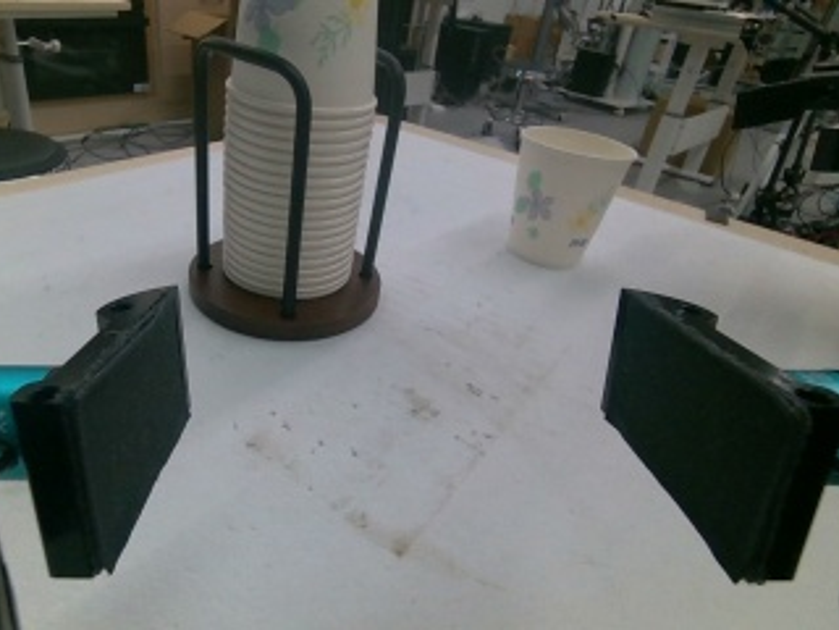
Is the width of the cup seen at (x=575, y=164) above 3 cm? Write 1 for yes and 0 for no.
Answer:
1
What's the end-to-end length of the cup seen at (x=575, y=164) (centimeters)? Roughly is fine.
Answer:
10 cm
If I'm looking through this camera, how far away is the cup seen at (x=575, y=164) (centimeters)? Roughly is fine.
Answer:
35 cm
